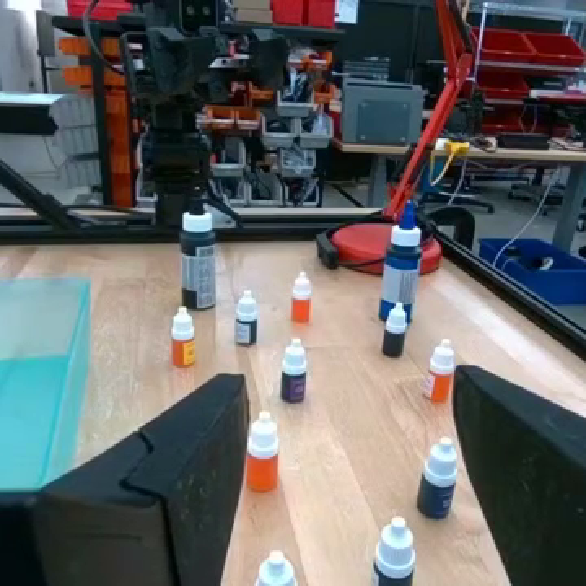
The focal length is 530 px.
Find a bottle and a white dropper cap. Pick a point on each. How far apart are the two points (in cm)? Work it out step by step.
Bottle: at (441, 463), depth ≈ 28.9 cm
White dropper cap: at (264, 428), depth ≈ 30.4 cm
Gap across the image ≈ 10.0 cm
Depth gap = 30.4 - 28.9 = 1.5 cm
Distance = √(gap across the image² + depth gap²) = √(10.0² + 1.5²) = 10.1 cm
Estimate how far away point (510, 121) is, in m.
3.26
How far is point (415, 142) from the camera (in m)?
2.39
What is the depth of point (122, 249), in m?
0.69
